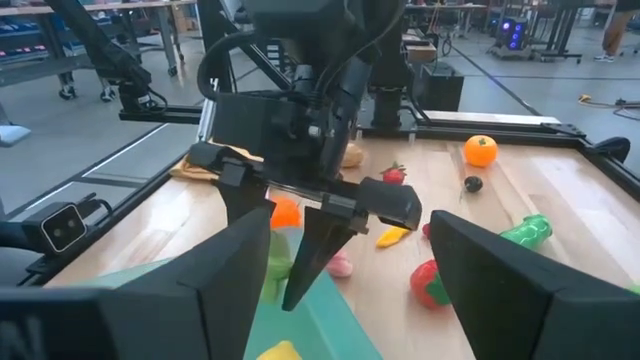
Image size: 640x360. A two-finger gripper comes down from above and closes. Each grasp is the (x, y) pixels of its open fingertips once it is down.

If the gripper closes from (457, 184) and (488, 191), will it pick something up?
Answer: Yes

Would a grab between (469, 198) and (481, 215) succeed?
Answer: No

